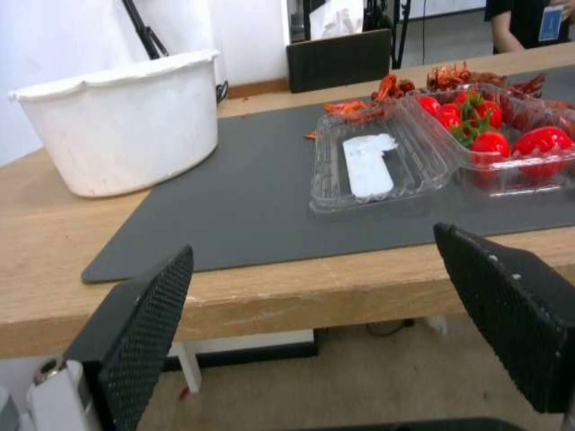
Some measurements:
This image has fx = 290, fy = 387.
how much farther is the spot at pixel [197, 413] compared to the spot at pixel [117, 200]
63.8 centimeters
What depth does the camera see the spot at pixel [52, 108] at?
27.5 centimeters
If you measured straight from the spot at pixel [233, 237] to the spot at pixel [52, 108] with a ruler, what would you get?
21.0 centimeters
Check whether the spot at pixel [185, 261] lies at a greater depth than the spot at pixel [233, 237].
Nope
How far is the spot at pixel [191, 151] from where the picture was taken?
33.7 centimeters
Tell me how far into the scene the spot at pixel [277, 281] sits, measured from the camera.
17.9 centimeters
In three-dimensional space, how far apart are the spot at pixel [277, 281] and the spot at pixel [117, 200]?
22.5 centimeters
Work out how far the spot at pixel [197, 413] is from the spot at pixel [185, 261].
99.1 centimeters
